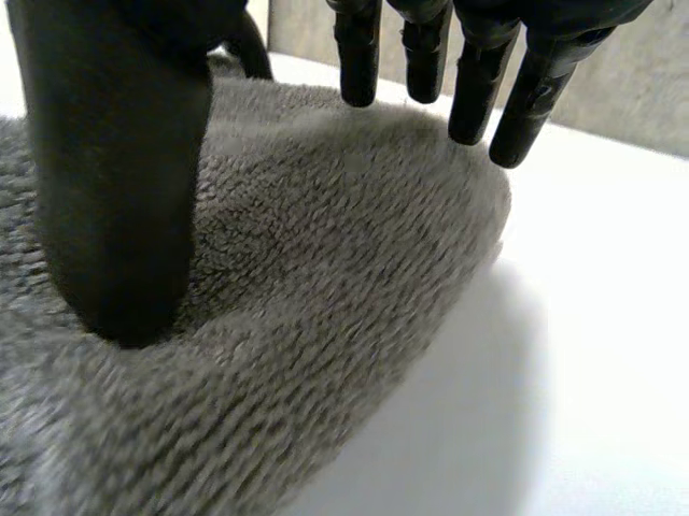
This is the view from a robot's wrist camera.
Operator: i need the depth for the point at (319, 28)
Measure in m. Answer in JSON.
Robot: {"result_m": 0.803}
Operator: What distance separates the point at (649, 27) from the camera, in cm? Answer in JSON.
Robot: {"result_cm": 49.9}
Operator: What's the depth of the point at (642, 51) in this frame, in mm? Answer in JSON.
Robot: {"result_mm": 509}
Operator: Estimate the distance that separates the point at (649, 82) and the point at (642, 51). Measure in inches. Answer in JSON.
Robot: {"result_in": 1.5}
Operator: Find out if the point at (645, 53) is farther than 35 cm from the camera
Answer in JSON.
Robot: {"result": true}
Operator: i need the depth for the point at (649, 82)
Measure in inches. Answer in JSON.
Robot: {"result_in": 20.3}
